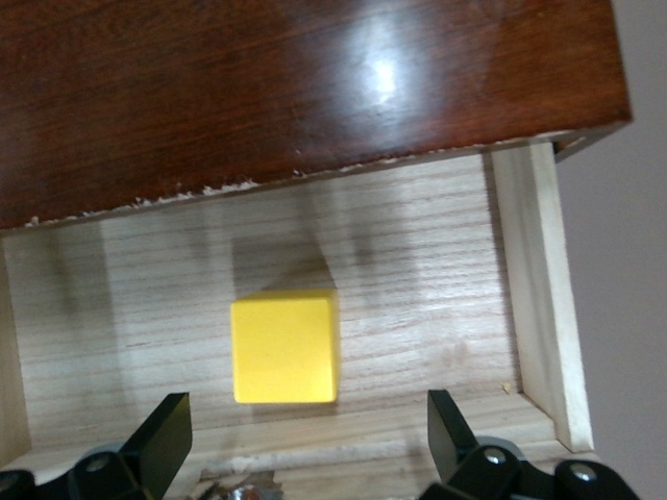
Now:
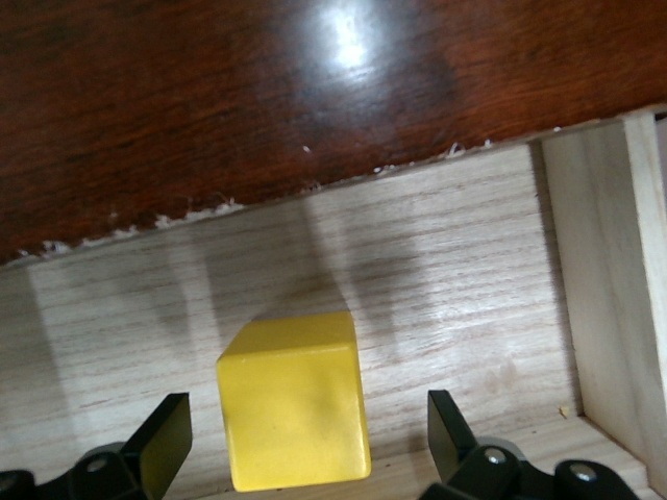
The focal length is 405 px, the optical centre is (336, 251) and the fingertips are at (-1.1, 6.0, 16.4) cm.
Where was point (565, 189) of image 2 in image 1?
[507, 205]
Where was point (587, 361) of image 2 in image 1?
[523, 345]
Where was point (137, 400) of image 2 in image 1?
[168, 345]
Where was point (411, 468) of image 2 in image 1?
[375, 419]
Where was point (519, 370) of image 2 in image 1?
[470, 349]
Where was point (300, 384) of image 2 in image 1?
[289, 325]
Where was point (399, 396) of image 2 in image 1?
[371, 361]
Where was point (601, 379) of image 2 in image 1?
[531, 357]
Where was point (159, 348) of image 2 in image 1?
[190, 306]
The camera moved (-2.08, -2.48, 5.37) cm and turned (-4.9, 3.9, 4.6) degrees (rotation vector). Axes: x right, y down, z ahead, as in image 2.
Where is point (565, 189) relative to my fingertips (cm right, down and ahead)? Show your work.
In image 1: (507, 205)
Lens distortion: small
Without the rotation = (507, 205) rotated by (4.9, -3.9, -4.6) degrees = (472, 159)
Shift in x = 472 − 565 = -93 px
Pixels from centre = 472 − 336 = 136 px
Depth = (focal length × move right − pixels from centre × move ahead) ÷ shift = (405 × (-2.08) − 136 × 5.37) ÷ (-93) = (-842.4 − 730.32) ÷ (-93) = -1572.72 ÷ (-93) = 16.9 cm
Right of the camera = (x − centre x) × depth ÷ focal length = (565 − 336) × 16.9 ÷ 405 = 9.6 cm
Down from the camera = (y − centre y) × depth ÷ focal length = (189 − 251) × 16.9 ÷ 405 = -2.6 cm
Offset = (right, down, depth) − fingertips = (9.6, -2.6, 16.9) − (-1.1, 6.0, 16.4) = (10.7, -8.6, 0.5) cm
Would the fingertips close on that exact spot? no
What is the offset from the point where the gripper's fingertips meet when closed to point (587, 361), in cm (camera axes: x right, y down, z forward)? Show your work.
In image 1: (523, 345)
Lens distortion: small
Without the rotation = (523, 345) rotated by (4.9, -3.9, -4.6) degrees = (493, 294)
Shift in x = 493 − 587 = -94 px
Pixels from centre = 493 − 336 = 157 px
Depth = (focal length × move right − pixels from centre × move ahead) ÷ shift = (405 × (-2.08) − 157 × 5.37) ÷ (-94) = (-842.4 − 843.09) ÷ (-94) = -1685.49 ÷ (-94) = 17.9 cm
Right of the camera ≈ 11.3 cm
Down from the camera ≈ 4.9 cm
Offset = (right, down, depth) − fingertips = (11.3, 4.9, 17.9) − (-1.1, 6.0, 16.4) = (12.4, -1.1, 1.5) cm
Would the fingertips close on that exact spot? no
